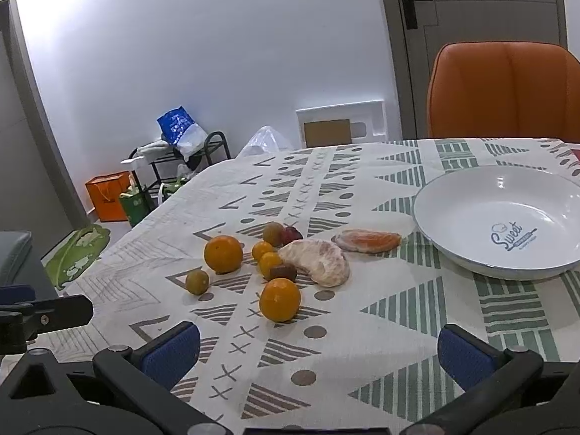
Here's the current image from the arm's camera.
(1) To fix the centring error on the white bowl at (515,223), should the camera be rotated left or right?
Solution: Right.
(2) Would cropping away the left half of this picture keep the white bowl at (515,223) in view?
Solution: Yes.
